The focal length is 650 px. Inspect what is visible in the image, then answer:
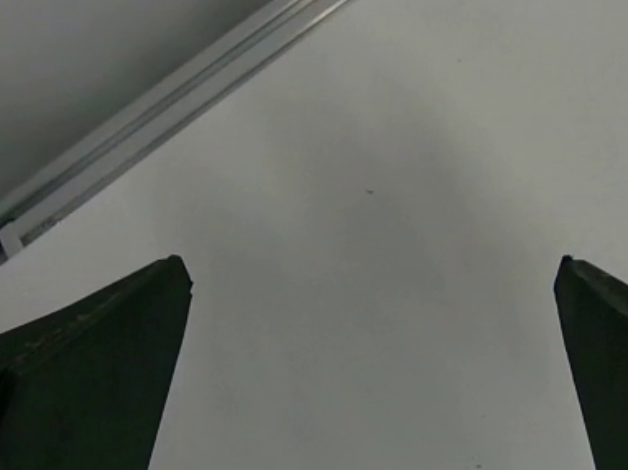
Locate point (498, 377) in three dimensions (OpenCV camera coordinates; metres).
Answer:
(0.073, 0.056, 0.249)

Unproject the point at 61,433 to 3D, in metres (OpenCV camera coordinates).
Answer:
(-0.037, 0.029, 0.103)

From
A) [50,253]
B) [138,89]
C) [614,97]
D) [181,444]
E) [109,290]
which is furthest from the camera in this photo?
[138,89]

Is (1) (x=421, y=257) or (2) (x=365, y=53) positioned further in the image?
(2) (x=365, y=53)

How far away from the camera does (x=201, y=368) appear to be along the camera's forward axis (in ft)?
0.953

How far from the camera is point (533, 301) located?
250 millimetres

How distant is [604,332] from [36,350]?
92 mm

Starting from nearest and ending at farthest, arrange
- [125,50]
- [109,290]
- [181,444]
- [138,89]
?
[109,290]
[181,444]
[125,50]
[138,89]

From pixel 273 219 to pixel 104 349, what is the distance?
181 millimetres

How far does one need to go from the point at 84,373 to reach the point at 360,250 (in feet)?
0.586

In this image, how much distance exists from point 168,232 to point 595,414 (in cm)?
22.8

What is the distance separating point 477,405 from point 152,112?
0.238 metres

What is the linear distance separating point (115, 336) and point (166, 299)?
25mm

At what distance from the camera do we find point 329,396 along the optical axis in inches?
10.63

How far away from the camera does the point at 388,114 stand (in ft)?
0.937

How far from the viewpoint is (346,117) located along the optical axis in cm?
29.2

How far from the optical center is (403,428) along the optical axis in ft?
0.845

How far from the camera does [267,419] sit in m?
0.277

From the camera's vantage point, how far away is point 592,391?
12.0 centimetres

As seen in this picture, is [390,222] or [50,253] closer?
[390,222]

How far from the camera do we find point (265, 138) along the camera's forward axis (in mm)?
303

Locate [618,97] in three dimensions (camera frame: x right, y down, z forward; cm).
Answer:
(12.8, -5.7, 25.3)

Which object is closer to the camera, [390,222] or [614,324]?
[614,324]
